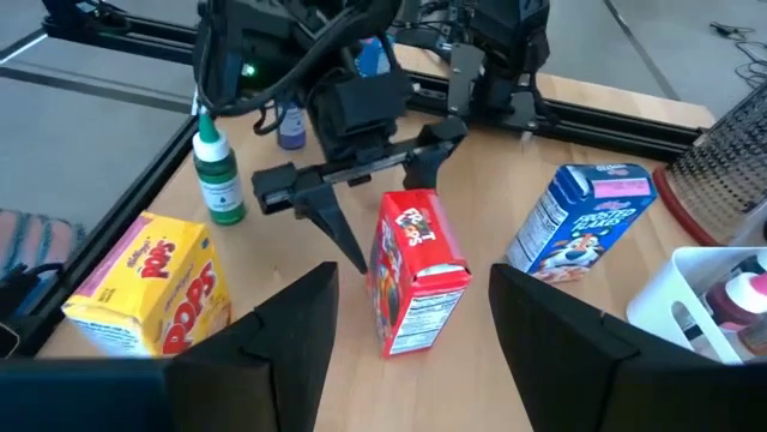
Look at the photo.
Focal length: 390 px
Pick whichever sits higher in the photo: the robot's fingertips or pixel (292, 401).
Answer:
the robot's fingertips
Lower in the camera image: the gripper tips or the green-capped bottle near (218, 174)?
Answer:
the gripper tips
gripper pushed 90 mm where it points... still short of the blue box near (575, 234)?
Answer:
yes
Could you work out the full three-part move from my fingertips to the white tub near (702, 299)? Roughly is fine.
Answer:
251 mm right, then 120 mm down, then 174 mm forward
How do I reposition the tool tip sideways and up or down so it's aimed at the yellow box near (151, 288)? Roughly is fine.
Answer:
129 mm left, then 51 mm down
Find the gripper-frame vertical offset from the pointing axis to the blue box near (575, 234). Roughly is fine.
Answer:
76 mm down
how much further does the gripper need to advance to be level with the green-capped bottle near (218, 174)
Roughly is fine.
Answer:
227 mm
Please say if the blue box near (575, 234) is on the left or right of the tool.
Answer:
right
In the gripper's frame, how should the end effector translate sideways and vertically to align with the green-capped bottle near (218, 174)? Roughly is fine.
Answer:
150 mm left, then 30 mm down
